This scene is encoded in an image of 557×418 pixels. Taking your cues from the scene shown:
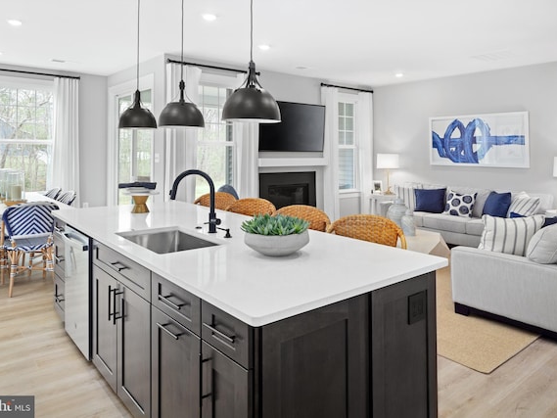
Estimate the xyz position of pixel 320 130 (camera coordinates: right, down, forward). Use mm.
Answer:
(698, -1299, 7263)

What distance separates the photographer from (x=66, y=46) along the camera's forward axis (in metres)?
5.17

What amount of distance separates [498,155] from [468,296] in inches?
146

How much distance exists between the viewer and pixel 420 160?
748 centimetres

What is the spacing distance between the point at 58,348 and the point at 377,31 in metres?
4.11

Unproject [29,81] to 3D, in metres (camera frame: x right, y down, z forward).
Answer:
(-3.61, -1.85, 6.38)

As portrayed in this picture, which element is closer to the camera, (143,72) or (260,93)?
(260,93)

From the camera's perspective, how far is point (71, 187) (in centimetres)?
659

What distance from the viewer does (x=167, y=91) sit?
549 cm

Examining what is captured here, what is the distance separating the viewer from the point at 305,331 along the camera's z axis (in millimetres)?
1405

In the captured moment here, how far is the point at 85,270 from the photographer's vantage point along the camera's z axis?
266cm

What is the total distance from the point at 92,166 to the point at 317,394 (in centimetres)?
639

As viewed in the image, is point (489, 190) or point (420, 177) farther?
point (420, 177)

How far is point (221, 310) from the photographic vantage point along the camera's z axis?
143cm

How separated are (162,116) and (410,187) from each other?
5.10 meters

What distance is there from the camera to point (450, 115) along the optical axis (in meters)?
7.03

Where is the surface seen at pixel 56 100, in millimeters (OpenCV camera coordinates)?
(-3264, -1596, 6449)

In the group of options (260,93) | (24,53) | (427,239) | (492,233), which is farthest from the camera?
(24,53)

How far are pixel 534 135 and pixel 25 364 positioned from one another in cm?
650

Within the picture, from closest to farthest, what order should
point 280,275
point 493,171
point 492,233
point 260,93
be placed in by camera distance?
point 280,275, point 260,93, point 492,233, point 493,171

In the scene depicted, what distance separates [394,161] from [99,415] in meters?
6.28

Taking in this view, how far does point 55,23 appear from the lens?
4304mm

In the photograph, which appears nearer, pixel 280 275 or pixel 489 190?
pixel 280 275
